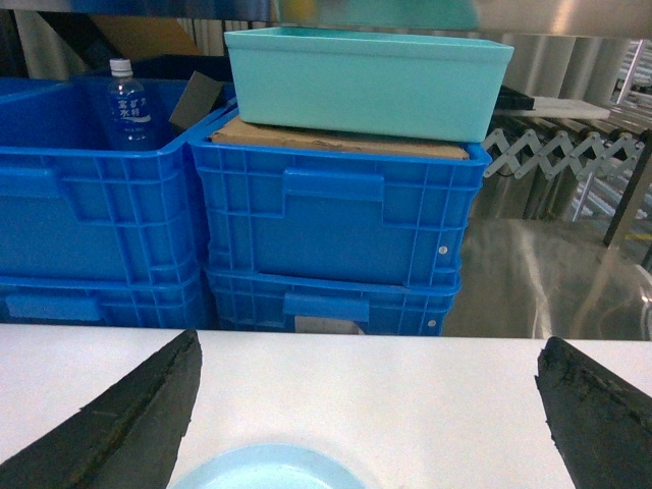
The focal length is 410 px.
Input: How far would the fingers have to move in a straight line to touch the royal-blue crate @ (295,213)?
Output: Roughly 0.354 meters
